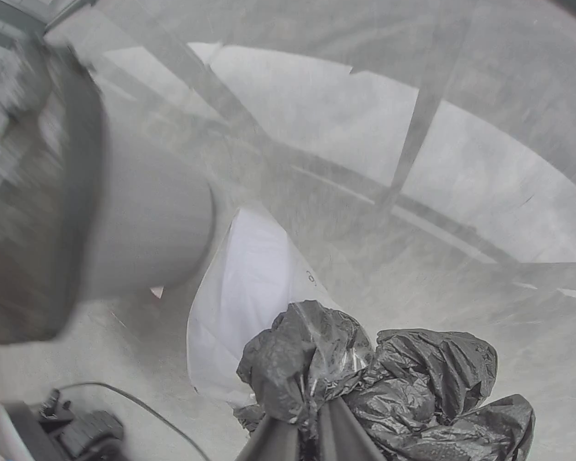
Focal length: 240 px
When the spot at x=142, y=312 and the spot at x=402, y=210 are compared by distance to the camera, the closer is the spot at x=402, y=210.
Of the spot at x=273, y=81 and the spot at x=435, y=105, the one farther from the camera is the spot at x=273, y=81.
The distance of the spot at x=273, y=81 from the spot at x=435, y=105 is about 212 mm.
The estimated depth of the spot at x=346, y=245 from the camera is 257 mm.
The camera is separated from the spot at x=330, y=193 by 268 mm.
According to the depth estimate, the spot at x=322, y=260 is 263 mm from the camera.
